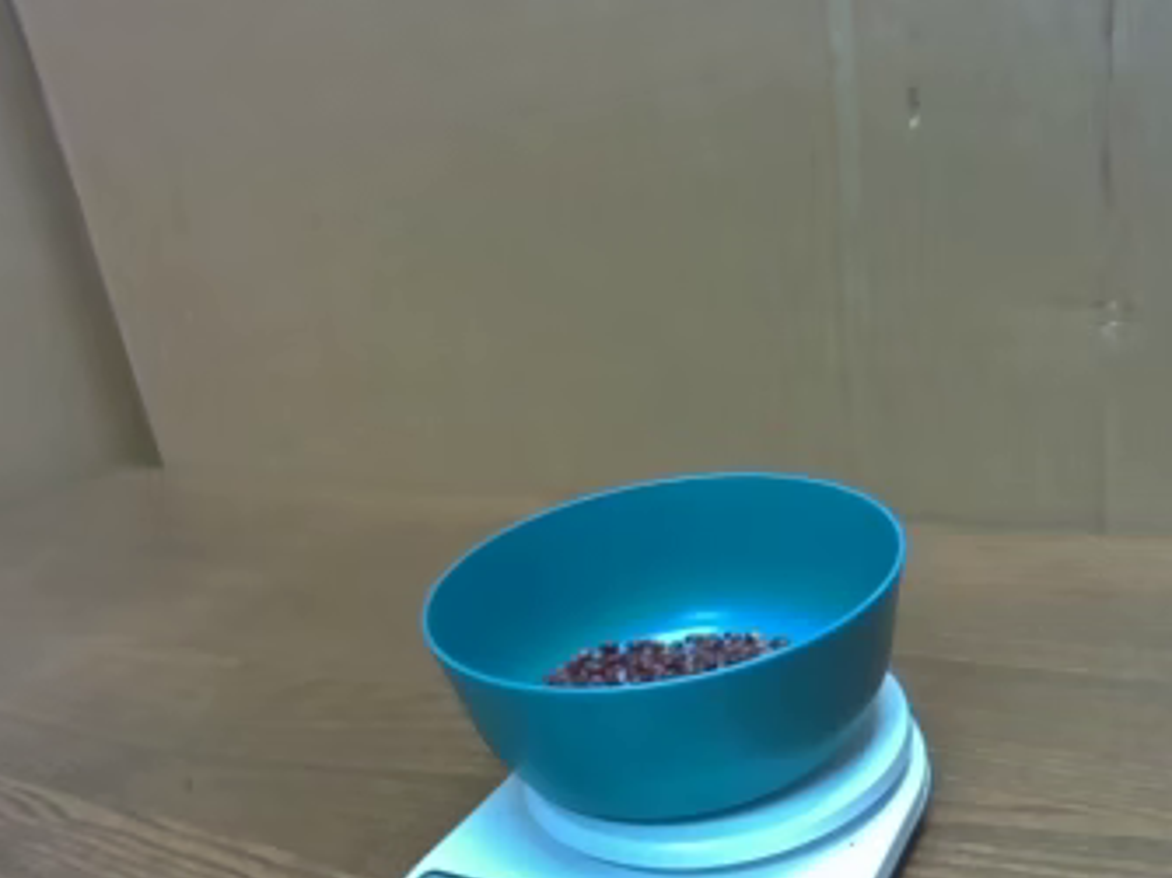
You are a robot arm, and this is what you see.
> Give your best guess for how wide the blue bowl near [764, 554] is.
13.6 centimeters
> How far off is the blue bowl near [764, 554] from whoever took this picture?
46.2 centimeters
